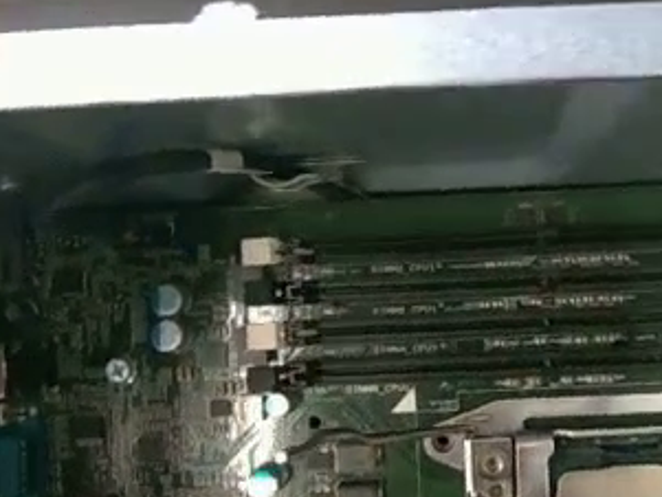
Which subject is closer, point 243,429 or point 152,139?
point 152,139

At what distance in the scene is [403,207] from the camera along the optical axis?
22.3 centimetres

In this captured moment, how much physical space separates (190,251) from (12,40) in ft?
0.50

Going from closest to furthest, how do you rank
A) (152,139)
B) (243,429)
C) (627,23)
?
(627,23), (152,139), (243,429)

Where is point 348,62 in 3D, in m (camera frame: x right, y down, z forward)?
(0.002, -0.016, 0.076)

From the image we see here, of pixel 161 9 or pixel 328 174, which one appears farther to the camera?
pixel 328 174

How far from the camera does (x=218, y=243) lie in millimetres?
231

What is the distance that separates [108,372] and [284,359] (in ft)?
0.15

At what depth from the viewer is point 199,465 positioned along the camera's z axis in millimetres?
229

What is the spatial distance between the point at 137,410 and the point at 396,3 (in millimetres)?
178

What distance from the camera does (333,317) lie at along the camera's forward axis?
22.3cm

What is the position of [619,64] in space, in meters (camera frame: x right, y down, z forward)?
(0.025, -0.016, 0.072)

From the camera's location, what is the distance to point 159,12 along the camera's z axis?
0.258ft

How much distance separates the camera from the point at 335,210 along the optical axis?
226 millimetres

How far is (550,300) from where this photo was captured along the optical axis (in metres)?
0.21

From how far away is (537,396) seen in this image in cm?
21.5

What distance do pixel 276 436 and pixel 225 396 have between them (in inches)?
0.65
